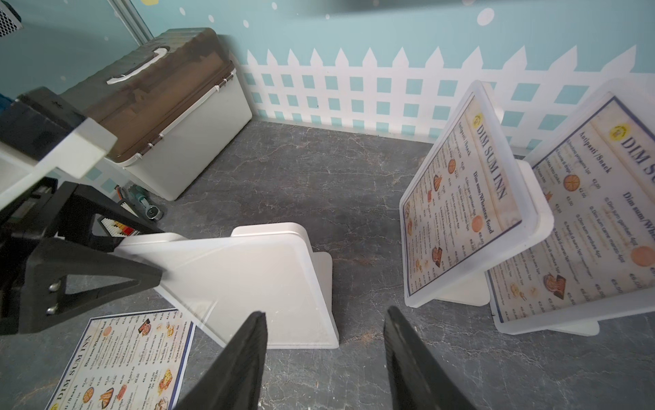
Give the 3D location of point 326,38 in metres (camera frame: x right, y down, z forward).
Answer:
(0.009, -0.303, 0.465)

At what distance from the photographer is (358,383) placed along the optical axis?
0.284 meters

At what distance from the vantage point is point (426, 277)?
0.276 meters

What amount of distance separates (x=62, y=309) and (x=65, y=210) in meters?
0.073

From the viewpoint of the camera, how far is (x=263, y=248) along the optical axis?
172 mm

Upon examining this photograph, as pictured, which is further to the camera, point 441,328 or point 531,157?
point 441,328

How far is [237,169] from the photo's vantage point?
554mm

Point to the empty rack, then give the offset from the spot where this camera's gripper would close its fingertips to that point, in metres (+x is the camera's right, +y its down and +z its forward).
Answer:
[248,281], offset (-0.067, 0.018, 0.110)

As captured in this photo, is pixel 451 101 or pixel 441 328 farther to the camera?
pixel 451 101

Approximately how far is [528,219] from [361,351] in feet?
0.805

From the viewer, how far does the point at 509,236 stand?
165 mm

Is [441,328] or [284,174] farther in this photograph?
[284,174]

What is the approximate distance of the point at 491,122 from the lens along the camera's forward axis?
8.15 inches

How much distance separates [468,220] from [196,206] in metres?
0.509

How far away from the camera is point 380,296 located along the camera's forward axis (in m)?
0.337

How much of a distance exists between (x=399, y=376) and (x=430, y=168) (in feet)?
0.923

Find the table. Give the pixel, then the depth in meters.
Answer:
[319,169], 0.504 meters

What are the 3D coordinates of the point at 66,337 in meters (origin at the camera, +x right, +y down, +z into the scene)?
(-0.433, 0.219, 0.388)

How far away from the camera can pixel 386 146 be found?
509 mm
